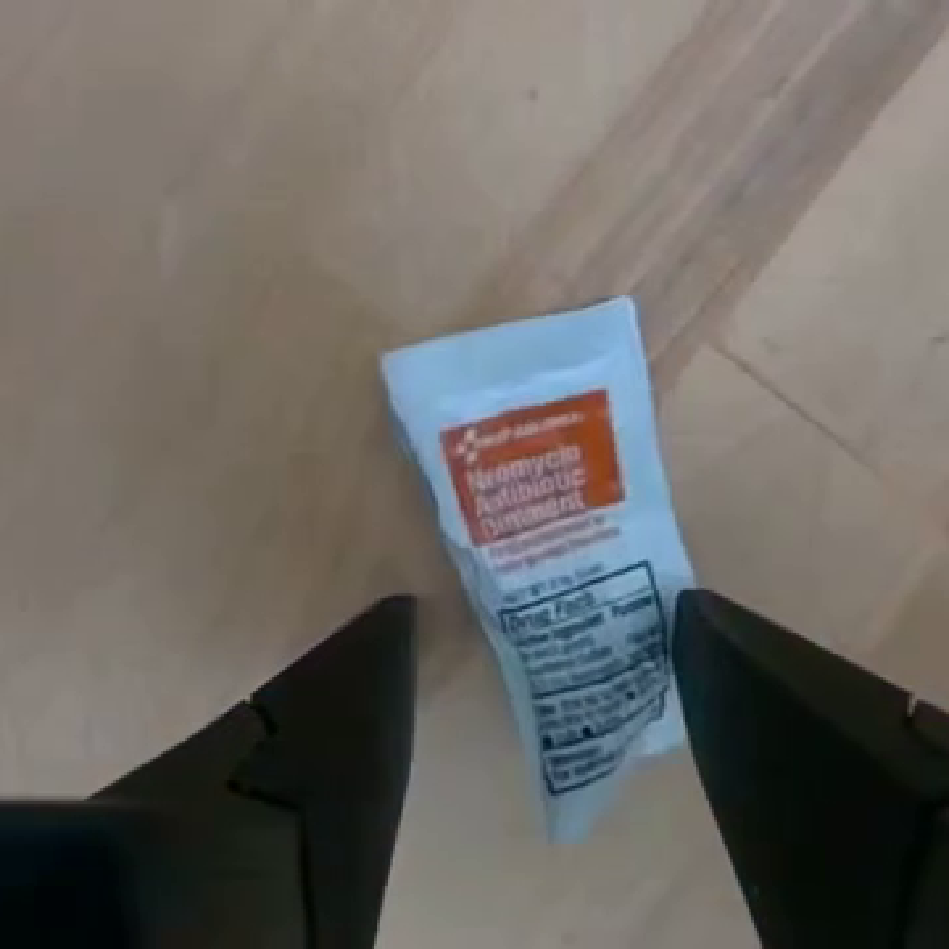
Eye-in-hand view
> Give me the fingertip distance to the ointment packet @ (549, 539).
That's about 0.011 m.
